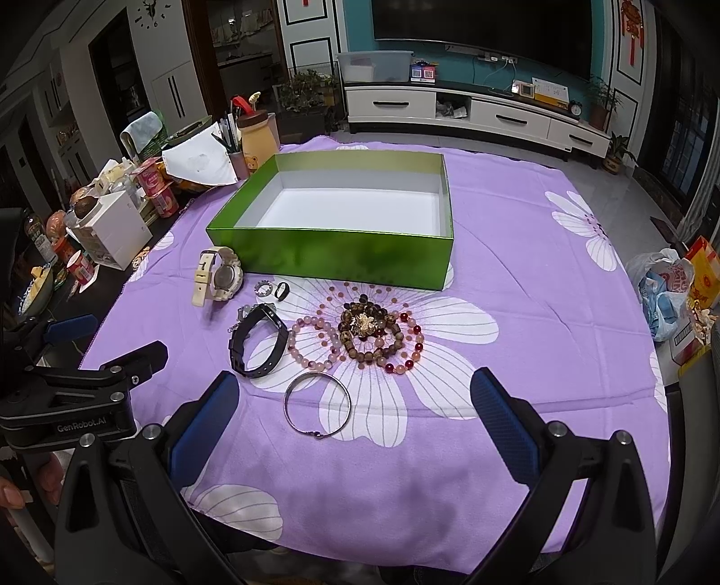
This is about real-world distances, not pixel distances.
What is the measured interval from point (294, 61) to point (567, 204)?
218.6cm

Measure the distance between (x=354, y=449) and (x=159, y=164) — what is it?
0.610 metres

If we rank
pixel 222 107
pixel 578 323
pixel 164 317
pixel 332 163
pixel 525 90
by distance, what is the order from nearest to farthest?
pixel 578 323, pixel 164 317, pixel 332 163, pixel 525 90, pixel 222 107

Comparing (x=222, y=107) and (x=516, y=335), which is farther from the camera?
(x=222, y=107)

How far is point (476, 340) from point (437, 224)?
180mm

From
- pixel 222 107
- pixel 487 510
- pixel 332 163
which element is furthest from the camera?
pixel 222 107

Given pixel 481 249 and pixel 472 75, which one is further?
pixel 472 75

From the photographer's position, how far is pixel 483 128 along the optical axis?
150.7cm

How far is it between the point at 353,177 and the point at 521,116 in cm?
177.0

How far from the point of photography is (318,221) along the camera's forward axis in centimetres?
38.8

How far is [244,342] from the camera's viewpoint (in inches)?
10.82

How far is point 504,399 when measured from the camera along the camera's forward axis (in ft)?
0.271

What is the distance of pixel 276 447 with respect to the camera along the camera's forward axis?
0.204 meters

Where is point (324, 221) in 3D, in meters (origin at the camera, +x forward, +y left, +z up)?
(0.389, 0.046, 0.103)

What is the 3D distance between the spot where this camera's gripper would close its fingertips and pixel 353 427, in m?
0.114

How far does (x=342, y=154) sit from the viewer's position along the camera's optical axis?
1.283 ft

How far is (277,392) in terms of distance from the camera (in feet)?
0.780

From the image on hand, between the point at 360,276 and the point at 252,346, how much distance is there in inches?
5.44

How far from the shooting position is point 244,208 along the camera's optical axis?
1.177ft

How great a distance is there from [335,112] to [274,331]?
2024 mm

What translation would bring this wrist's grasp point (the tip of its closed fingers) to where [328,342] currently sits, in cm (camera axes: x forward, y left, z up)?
(14.0, 2.9, -1.3)

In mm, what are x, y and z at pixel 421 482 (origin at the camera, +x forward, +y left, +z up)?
(177, -51, -150)

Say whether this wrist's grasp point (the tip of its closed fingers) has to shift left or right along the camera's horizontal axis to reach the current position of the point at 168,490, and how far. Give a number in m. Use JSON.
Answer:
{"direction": "left", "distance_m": 0.046}

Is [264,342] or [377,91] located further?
[377,91]

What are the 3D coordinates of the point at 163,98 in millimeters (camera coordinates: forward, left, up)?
(1783, 1990, 2005)

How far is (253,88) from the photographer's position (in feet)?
8.762

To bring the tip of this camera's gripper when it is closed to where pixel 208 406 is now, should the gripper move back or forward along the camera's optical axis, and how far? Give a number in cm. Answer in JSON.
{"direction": "back", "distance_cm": 4.7}
